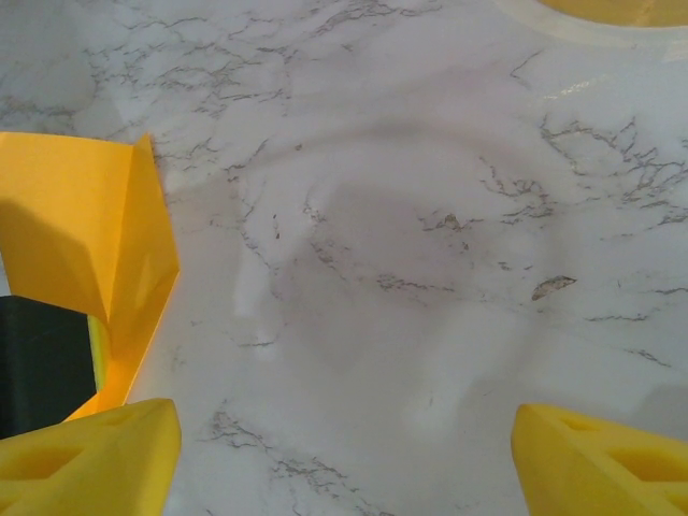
Q1. Less than 6 centimetres from the camera: is that where point (x=638, y=354) is? (Y/N)
A1. N.

Q2. Checking: how far is point (x=638, y=354) from point (x=155, y=166)? A rough figure will do. Spell it out.
A2. Twenty-five centimetres.

Q3. how far behind point (x=352, y=285), depth-wise, is point (x=241, y=227)? A rough figure will do. Spell it out.
A3. Three centimetres.

Q4. I'd like the distance from the camera to point (x=654, y=59). A rough figure will do. Spell it out.
A4. Fifteen centimetres.

Q5. I want to know how far point (x=654, y=59) is from point (x=89, y=297). A rough figure will do. Spell it out.
A5. Twenty-seven centimetres.

Q6. How far is point (x=352, y=285) to point (x=241, y=227)? A rough figure will do. Spell it out.
A6. Seven centimetres.

